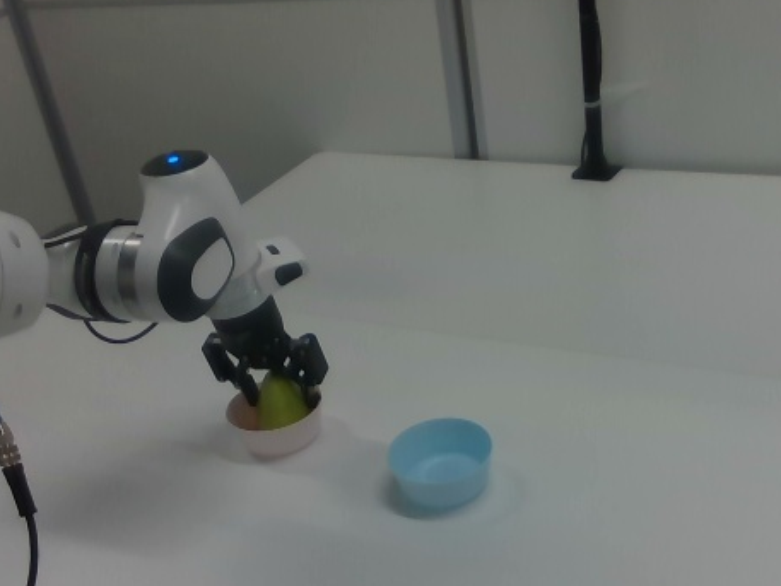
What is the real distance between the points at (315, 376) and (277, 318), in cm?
8.2
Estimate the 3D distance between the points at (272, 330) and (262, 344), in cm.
2.0
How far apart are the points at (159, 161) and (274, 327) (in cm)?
22.7
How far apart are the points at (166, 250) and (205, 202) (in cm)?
7.7
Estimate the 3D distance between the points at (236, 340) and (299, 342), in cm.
7.3
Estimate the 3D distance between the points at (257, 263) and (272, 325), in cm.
8.2
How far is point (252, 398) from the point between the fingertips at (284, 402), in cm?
4.1
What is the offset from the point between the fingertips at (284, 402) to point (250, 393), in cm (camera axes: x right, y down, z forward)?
-4.2, -1.1, -0.4
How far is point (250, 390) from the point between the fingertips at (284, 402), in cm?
4.5
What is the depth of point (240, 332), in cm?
116.4
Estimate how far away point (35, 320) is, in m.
0.846
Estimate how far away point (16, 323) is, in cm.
82.4
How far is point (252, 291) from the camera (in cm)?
113.4
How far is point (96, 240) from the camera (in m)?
1.035
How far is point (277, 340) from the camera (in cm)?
119.9
